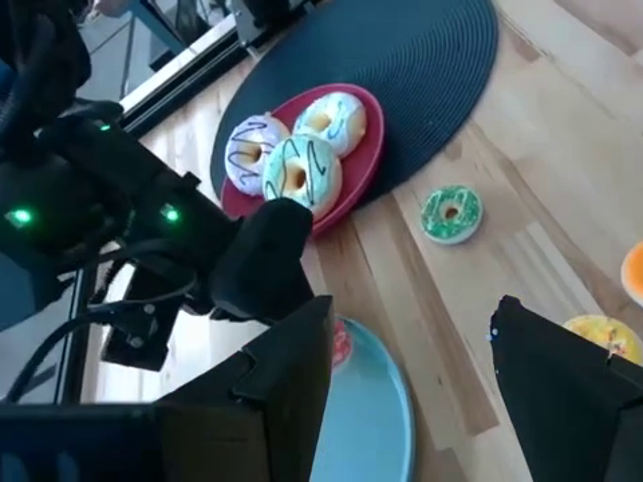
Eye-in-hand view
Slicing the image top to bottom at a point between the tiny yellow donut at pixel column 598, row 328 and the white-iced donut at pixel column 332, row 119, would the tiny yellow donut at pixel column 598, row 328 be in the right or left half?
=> right
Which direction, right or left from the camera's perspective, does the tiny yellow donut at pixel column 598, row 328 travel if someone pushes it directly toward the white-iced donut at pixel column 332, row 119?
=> left
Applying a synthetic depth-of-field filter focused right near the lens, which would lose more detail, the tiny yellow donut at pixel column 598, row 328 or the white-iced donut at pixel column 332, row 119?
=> the white-iced donut
